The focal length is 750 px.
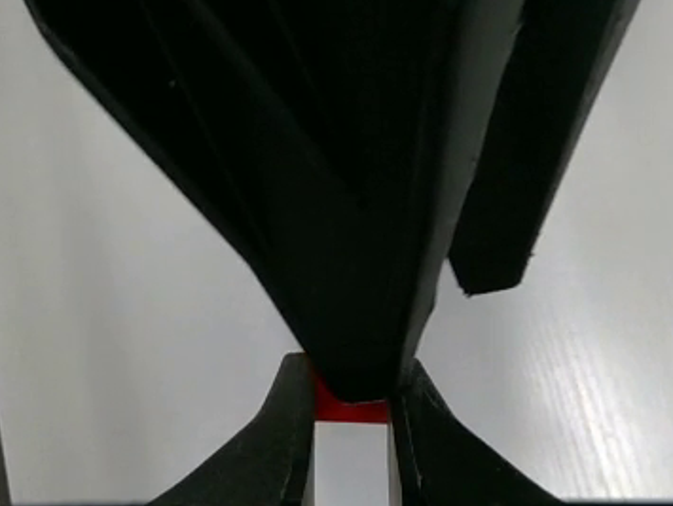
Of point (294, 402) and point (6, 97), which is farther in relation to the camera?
point (6, 97)

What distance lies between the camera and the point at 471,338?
31.7cm

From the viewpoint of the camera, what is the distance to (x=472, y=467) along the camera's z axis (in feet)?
0.292

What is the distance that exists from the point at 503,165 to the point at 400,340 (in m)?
0.047

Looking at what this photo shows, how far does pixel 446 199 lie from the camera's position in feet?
0.306

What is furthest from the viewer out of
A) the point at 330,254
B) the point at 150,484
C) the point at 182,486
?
the point at 150,484

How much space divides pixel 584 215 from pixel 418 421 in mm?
230

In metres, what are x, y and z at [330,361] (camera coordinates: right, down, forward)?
(-0.001, 0.017, 0.116)

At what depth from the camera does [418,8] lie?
82 millimetres

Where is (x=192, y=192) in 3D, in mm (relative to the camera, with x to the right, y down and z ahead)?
(-21, -9, 108)

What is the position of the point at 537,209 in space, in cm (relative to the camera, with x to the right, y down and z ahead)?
(3.7, -0.8, 13.7)

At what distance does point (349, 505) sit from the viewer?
319 millimetres

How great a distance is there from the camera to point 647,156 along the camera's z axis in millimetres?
310

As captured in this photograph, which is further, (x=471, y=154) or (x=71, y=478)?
(x=71, y=478)

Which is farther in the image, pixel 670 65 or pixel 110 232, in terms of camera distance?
pixel 110 232

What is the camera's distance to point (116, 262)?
0.355 metres

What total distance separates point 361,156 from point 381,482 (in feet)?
0.815

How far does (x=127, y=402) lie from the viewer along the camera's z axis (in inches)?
13.60

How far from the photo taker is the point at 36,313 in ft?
1.182

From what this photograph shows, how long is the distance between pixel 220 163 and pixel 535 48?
57 millimetres

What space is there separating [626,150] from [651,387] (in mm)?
100

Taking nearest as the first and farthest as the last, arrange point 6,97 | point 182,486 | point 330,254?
1. point 182,486
2. point 330,254
3. point 6,97

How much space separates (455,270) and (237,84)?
69 mm
